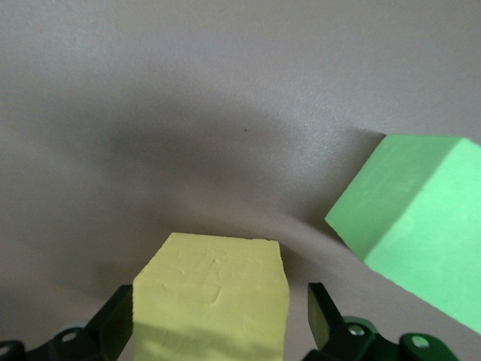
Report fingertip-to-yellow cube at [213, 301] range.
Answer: The gap is 5.3 centimetres.
